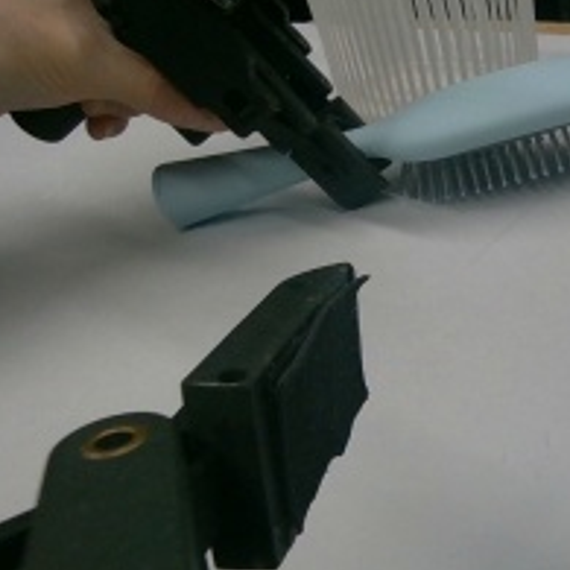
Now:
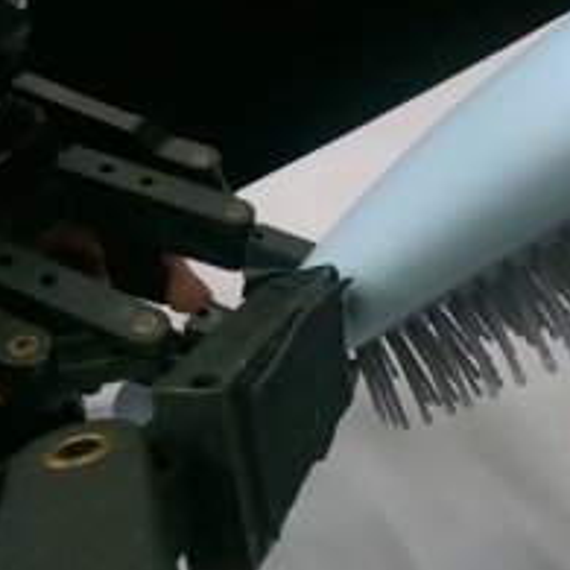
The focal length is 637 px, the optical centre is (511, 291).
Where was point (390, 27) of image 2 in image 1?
hidden
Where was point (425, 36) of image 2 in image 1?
hidden
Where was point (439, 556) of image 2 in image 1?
out of view
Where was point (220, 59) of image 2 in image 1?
out of view
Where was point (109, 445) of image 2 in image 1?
on the gripper
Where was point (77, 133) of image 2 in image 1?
out of view
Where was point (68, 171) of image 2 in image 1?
out of view
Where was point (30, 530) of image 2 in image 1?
on the gripper
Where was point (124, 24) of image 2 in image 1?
out of view
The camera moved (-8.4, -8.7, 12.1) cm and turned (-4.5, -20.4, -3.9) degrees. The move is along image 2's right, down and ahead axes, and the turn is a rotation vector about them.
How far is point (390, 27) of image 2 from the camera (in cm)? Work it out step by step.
Same point in image 1: hidden, so can't triangulate
Estimated depth ≈ 107.9 cm
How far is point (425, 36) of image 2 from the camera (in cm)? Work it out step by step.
Same point in image 1: hidden, so can't triangulate
Estimated depth ≈ 113.1 cm
